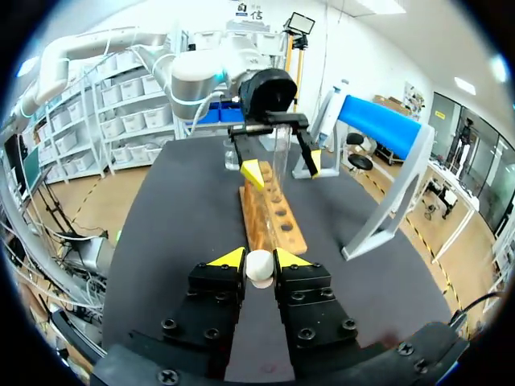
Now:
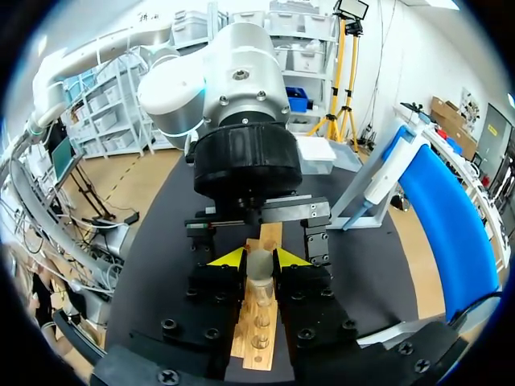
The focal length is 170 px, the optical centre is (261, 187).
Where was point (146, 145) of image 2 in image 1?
[107, 166]
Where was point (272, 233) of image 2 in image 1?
[263, 166]
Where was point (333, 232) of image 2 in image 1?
[303, 180]
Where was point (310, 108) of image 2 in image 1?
hidden
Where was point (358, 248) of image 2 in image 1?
[326, 187]
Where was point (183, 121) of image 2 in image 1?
[199, 92]
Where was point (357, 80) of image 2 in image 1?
[302, 90]
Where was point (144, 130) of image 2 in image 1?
[104, 150]
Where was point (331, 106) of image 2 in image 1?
hidden
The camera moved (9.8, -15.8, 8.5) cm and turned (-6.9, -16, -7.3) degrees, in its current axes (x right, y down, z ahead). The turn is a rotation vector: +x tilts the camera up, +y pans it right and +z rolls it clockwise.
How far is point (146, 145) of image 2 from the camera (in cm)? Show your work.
Same point in image 1: (107, 166)
Lens distortion: too large to triangulate
Estimated depth ≈ 221.5 cm
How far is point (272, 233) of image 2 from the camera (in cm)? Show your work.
Same point in image 1: (263, 166)
Lens distortion: small
Without the rotation = (263, 166) rotated by (6.9, 16, 7.3) degrees = (317, 147)
Shift in y = 147 - 233 = -86 px
Pixels from centre = 147 - 187 = -40 px
Depth = (focal length × move down - pixels from centre × move ahead) / shift = (170 × (-15.8) - (-40) × 8.5) / (-86) = (-2686 - (-340)) / (-86) = -2346 / (-86) = 27.3 cm
